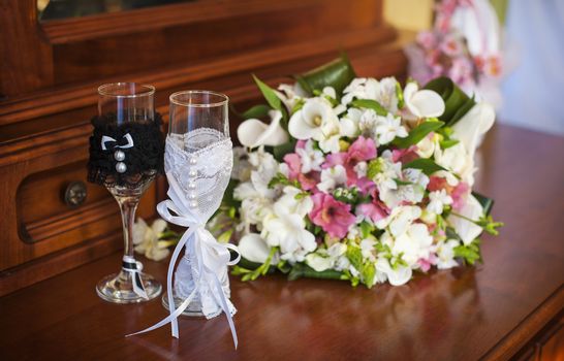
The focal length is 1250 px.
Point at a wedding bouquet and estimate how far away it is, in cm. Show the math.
Pixel: (355, 179)
Opposite edges: (225, 196), (473, 163)
Span in pixels = √((473 - 225)² + (196 - 163)²) = 250 px
Real span ≈ 25.3 cm
Depth = focal length × real span / span in pixels = 1250 × 25.3 / 250 = 126.5 cm
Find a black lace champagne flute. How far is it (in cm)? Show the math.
Pixel: (127, 173)
Opposite edges: (125, 83), (129, 301)
Span in pixels = √((129 - 125)² + (301 - 83)²) = 218 px
Real span ≈ 20.1 cm
Depth = focal length × real span / span in pixels = 1250 × 20.1 / 218 = 115.3 cm
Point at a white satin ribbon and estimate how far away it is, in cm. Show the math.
Pixel: (201, 258)
Opposite edges: (170, 175), (235, 345)
Span in pixels = √((235 - 170)² + (345 - 175)²) = 182 px
Real span ≈ 16.9 cm
Depth = focal length × real span / span in pixels = 1250 × 16.9 / 182 = 116.1 cm
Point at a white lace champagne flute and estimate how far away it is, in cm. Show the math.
Pixel: (199, 184)
Opposite edges: (197, 314), (199, 91)
Span in pixels = √((199 - 197)² + (314 - 91)²) = 223 px
Real span ≈ 20.4 cm
Depth = focal length × real span / span in pixels = 1250 × 20.4 / 223 = 114.3 cm
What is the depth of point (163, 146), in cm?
117.7
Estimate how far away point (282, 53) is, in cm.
157.4
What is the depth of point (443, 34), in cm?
169.1
